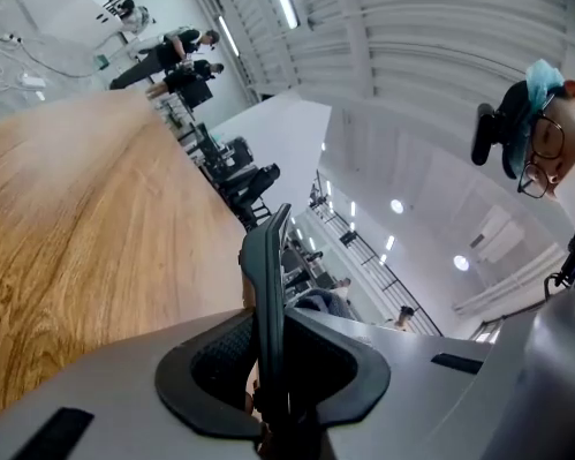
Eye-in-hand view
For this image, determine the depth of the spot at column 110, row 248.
Looks like 0.134m.
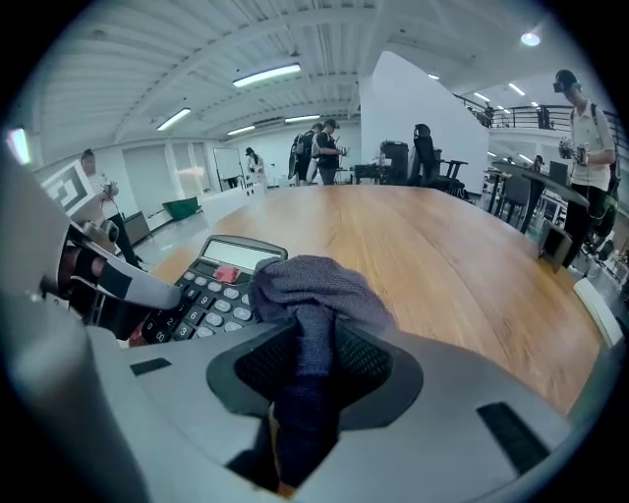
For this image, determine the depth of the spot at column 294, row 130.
Looks like 4.584m.
